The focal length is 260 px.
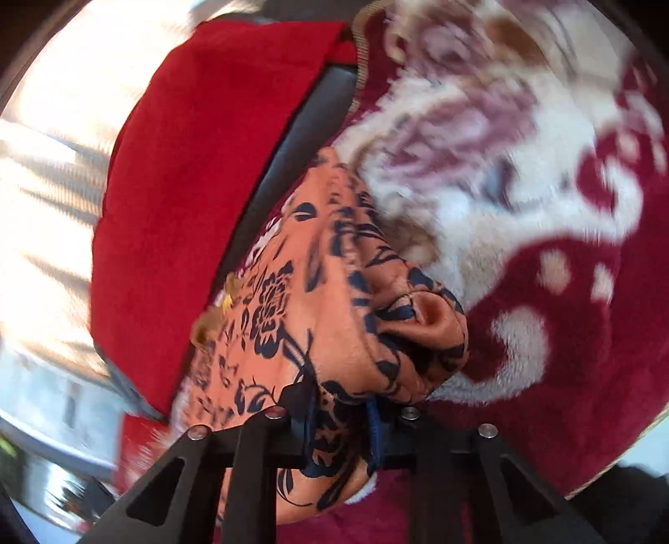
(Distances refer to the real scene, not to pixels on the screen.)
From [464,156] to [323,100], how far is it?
1.117 ft

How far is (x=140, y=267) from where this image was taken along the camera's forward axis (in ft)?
1.677

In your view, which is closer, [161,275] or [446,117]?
[446,117]

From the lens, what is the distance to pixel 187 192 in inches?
16.73

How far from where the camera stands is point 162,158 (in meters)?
0.400

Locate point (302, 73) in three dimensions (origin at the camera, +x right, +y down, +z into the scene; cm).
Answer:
(-6.2, -37.9, 32.0)

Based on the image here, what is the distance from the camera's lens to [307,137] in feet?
1.206

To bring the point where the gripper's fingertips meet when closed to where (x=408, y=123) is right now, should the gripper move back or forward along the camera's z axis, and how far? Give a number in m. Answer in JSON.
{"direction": "forward", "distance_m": 0.058}

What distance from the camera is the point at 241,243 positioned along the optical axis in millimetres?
443

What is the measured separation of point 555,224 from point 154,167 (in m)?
0.648

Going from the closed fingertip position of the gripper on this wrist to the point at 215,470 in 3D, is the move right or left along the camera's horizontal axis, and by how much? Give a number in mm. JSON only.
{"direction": "left", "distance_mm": 40}

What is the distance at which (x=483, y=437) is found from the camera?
6.1 cm

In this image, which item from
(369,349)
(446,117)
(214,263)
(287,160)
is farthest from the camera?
(214,263)

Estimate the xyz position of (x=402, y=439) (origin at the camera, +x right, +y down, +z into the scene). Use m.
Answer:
(0.019, 0.045, 0.069)

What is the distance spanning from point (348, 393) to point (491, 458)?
0.051 m

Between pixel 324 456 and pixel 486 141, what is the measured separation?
0.182 metres

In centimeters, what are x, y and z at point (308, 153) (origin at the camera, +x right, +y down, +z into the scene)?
(-5.0, -23.0, 37.7)

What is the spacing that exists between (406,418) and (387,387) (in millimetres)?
13

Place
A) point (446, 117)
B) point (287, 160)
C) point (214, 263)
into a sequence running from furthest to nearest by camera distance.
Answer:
point (214, 263)
point (287, 160)
point (446, 117)

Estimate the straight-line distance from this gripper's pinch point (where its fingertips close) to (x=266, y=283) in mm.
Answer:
92

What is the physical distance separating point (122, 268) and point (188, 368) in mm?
340

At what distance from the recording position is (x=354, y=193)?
0.457 feet

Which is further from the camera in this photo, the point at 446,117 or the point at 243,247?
the point at 243,247

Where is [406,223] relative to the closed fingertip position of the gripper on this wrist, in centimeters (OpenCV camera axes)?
(3.7, -7.6, 0.9)

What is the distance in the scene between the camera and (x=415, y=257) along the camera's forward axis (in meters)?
0.125

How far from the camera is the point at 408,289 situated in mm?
91
